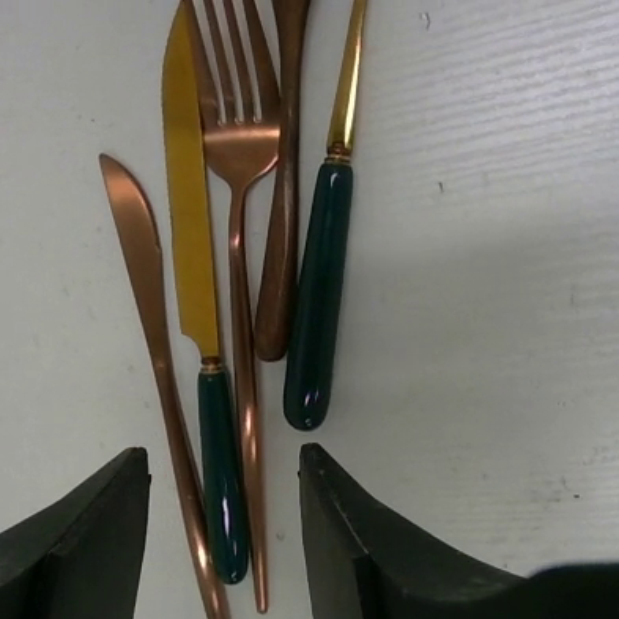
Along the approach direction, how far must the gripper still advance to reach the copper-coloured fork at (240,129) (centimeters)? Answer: That'd be 10.1 centimeters.
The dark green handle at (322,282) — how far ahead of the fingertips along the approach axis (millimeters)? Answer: 64 millimeters.
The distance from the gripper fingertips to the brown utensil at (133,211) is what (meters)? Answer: 0.107 meters in a straight line.
